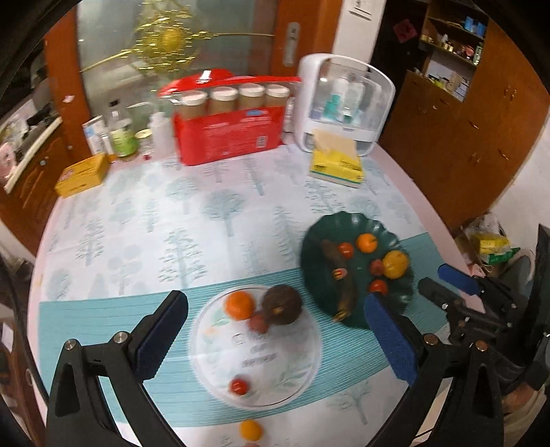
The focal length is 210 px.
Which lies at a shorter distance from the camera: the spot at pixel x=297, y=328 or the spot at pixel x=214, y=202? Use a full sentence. Of the spot at pixel x=297, y=328 and the spot at pixel x=214, y=202, the lower depth value goes to the spot at pixel x=297, y=328.
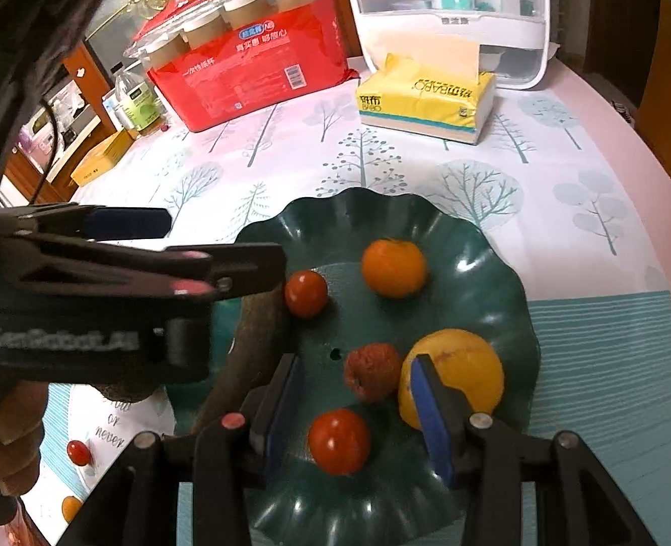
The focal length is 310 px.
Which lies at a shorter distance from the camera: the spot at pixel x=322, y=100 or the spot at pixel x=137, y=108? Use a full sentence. Of the spot at pixel x=322, y=100 and the spot at pixel x=137, y=108, the lower depth value goes to the spot at pixel x=322, y=100.
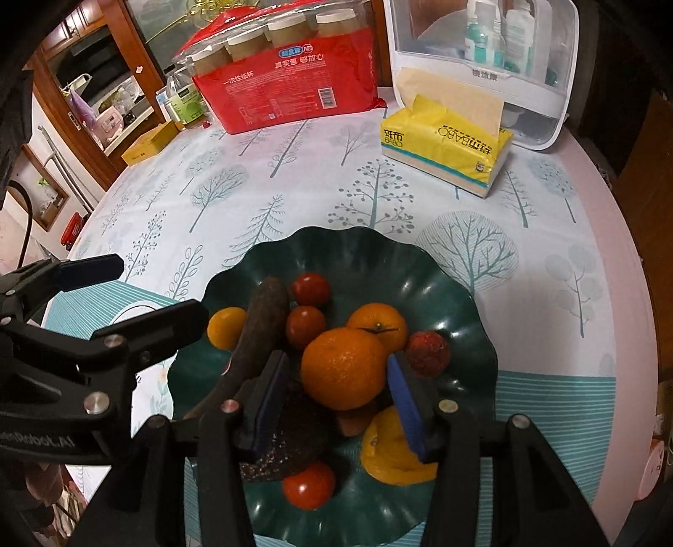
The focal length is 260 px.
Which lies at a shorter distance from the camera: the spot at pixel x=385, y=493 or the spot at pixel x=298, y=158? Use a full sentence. Of the spot at pixel x=385, y=493 and the spot at pixel x=298, y=158, the lower depth value goes to the spot at pixel x=385, y=493.
